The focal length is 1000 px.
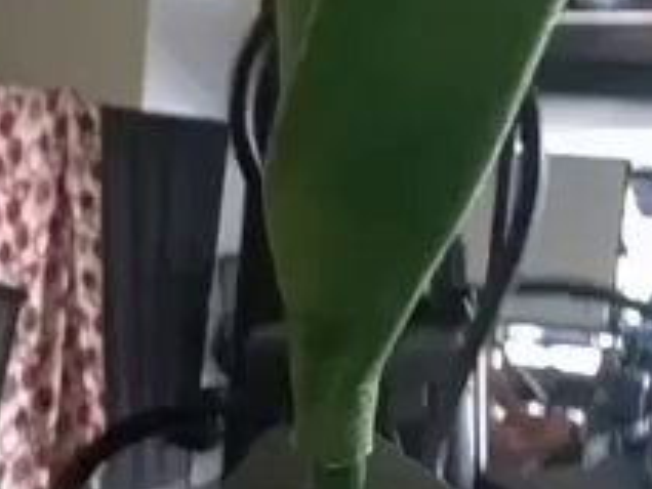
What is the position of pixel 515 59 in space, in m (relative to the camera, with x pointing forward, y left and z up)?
(0.080, -0.014, 0.014)

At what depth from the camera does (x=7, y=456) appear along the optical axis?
3.541 m

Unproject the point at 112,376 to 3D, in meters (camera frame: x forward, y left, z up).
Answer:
(4.181, 0.913, -0.562)

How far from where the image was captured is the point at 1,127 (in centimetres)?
347.1

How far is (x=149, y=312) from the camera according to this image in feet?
14.127

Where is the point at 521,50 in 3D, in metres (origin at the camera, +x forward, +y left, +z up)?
(0.079, -0.015, 0.015)

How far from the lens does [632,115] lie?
15.506 ft

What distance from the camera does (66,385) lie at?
384.8 centimetres

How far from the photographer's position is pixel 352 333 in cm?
8.8

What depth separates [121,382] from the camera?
4.213 m

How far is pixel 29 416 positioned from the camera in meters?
3.654

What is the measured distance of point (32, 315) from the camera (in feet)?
12.005
